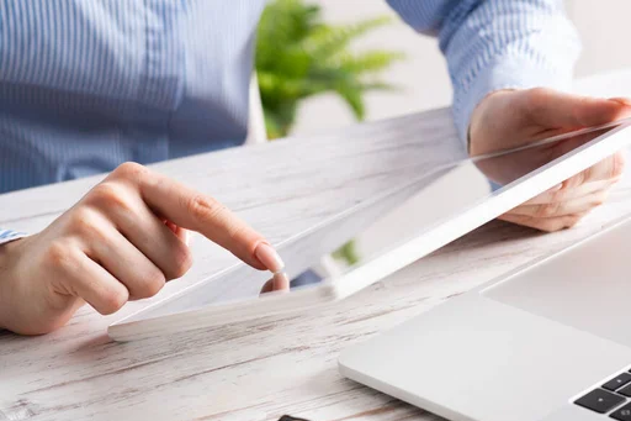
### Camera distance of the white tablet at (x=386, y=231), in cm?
62.5 cm

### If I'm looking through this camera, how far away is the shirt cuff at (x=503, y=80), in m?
0.819 m

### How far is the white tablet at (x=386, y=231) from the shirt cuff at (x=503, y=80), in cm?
22.4 cm

